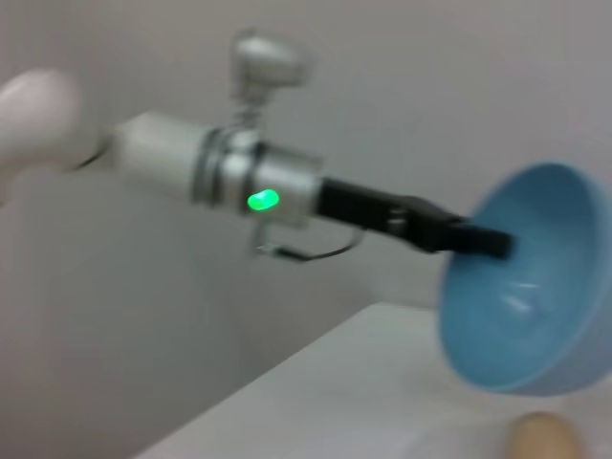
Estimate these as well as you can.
depth of point (361, 361)
(A) 1619 millimetres (B) 7056 millimetres (C) 775 millimetres (D) 3380 millimetres
C
What is the distance between point (253, 393) and point (344, 86), measured point to point?
(A) 623 millimetres (B) 884 millimetres (C) 439 millimetres
C
Tell me how far into the scene point (574, 395) sits, measured from the camera.
(A) 250 millimetres (B) 116 millimetres (C) 538 millimetres
C
Work out which of point (303, 363) and point (323, 432) is closer to the camera.
(A) point (303, 363) (B) point (323, 432)
B
Give me the range from the camera to point (253, 393).
(A) 1491 millimetres (B) 814 millimetres
B
